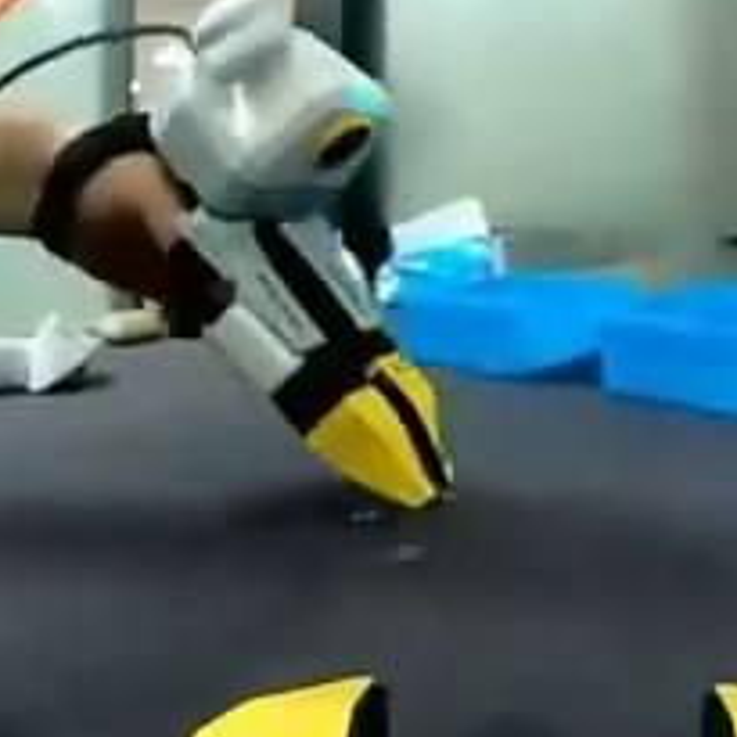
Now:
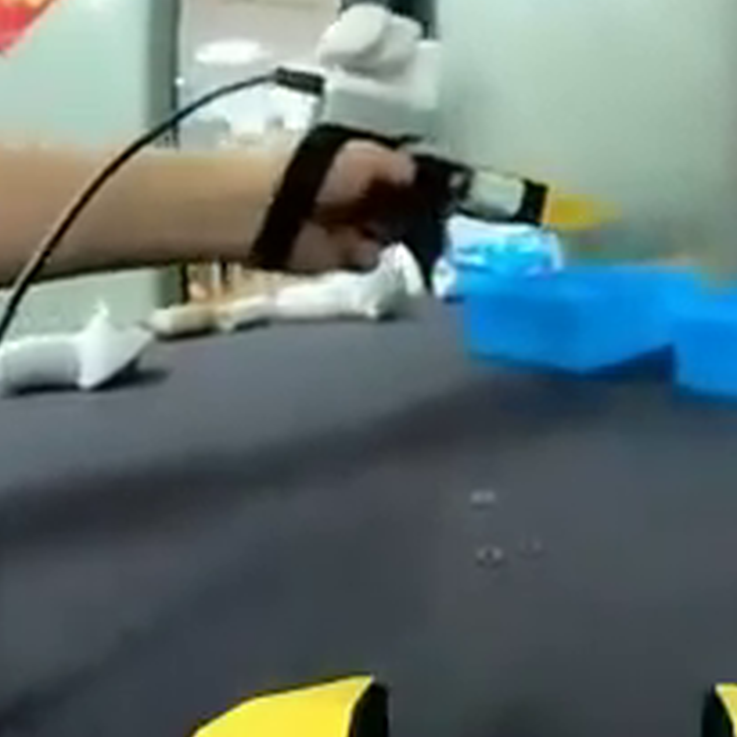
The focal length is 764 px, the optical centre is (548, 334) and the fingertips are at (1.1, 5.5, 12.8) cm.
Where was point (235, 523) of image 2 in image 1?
[187, 528]
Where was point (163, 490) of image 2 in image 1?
[113, 494]
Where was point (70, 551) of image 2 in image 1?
[19, 553]
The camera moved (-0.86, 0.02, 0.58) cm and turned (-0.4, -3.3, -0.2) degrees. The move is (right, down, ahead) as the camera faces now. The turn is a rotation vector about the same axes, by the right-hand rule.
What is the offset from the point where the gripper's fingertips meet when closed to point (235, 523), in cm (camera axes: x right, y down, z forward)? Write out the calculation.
Same point in image 1: (187, 528)
Lens distortion: too large to triangulate
Estimated depth ≈ 28.4 cm
Right of the camera ≈ -12.7 cm
Down from the camera ≈ 7.6 cm
From the fingertips = (right, down, depth) - fingertips = (-12.7, 7.6, 28.4) - (1.1, 5.5, 12.8) = (-13.8, 2.1, 15.6) cm
Would closing now pinch that exact spot? no
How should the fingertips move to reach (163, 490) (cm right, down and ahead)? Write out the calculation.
Same point in image 1: (113, 494)
Lens distortion: too large to triangulate
Estimated depth ≈ 31.6 cm
Right of the camera ≈ -17.8 cm
Down from the camera ≈ 7.2 cm
From the fingertips = (right, down, depth) - fingertips = (-17.8, 7.2, 31.6) - (1.1, 5.5, 12.8) = (-18.9, 1.7, 18.8) cm
Would closing now pinch that exact spot? no
